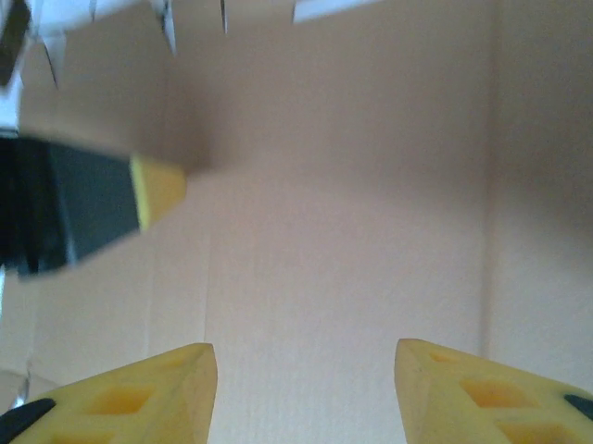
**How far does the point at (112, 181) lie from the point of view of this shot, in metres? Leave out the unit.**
0.168

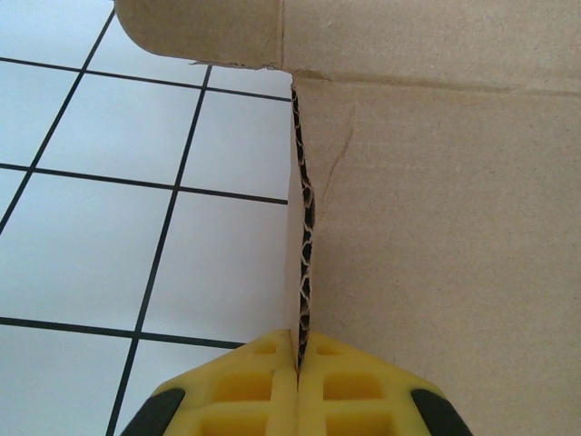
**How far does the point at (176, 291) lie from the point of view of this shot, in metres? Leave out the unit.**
0.218

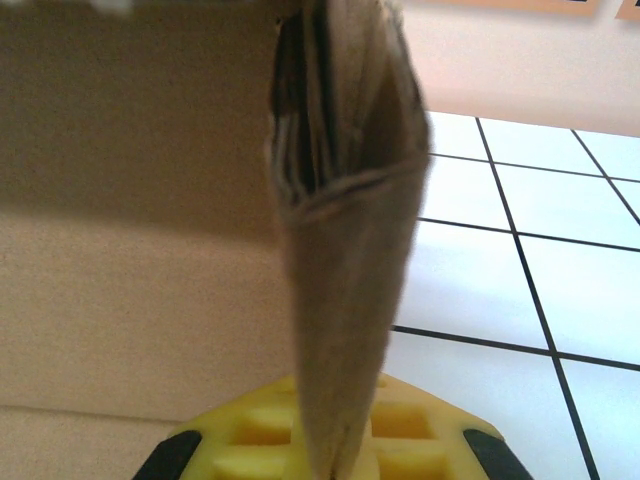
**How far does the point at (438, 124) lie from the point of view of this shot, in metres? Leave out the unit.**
0.404

